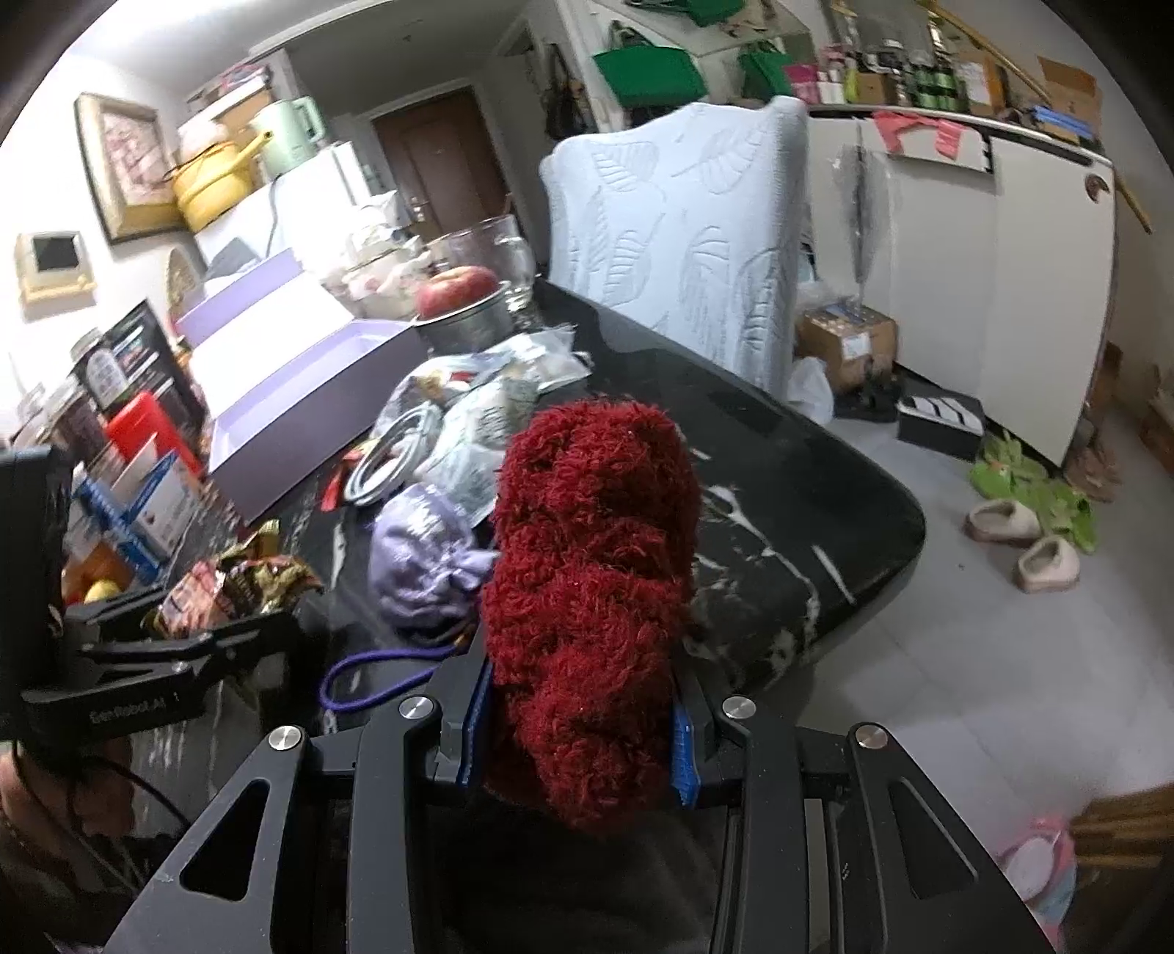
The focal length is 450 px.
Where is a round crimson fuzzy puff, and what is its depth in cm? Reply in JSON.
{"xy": [585, 601], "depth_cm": 8.8}
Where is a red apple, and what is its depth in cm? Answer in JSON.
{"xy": [454, 289], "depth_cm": 34.3}
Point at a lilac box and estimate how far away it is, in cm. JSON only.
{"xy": [332, 392], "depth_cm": 32.8}
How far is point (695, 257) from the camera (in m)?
0.43
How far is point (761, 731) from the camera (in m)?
0.07
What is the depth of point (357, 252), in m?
0.46
